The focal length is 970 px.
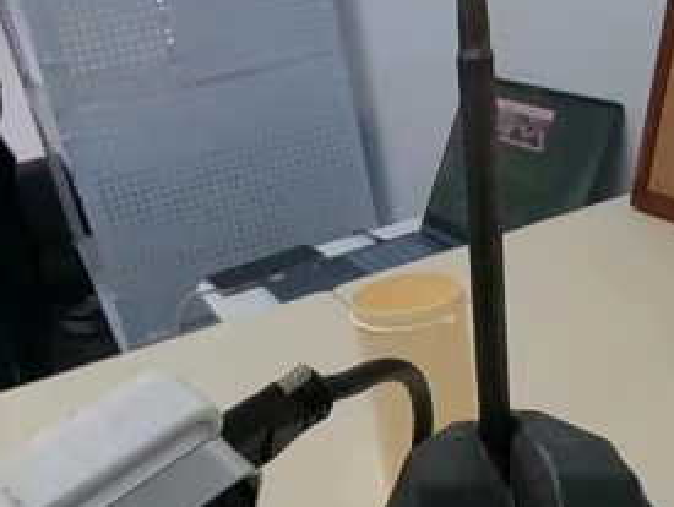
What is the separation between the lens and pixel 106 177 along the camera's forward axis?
4.926 ft

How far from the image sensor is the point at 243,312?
3.673ft

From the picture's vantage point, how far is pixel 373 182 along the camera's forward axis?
1.614 metres

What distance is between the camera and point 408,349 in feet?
1.488

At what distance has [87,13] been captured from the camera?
1424 millimetres

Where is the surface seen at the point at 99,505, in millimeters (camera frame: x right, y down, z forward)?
(-37, 39, 149)

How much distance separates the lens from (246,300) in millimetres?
1155

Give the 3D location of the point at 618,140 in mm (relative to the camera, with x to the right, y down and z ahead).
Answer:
(288, -113, 983)

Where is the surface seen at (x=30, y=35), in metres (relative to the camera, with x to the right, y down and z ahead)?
(-0.425, -0.300, 1.415)

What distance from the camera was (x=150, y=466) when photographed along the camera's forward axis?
0.155 metres

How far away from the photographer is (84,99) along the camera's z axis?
4.783 ft

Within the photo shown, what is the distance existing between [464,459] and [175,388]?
9.4 centimetres

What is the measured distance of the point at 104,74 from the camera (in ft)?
4.774

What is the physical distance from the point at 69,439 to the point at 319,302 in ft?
1.991
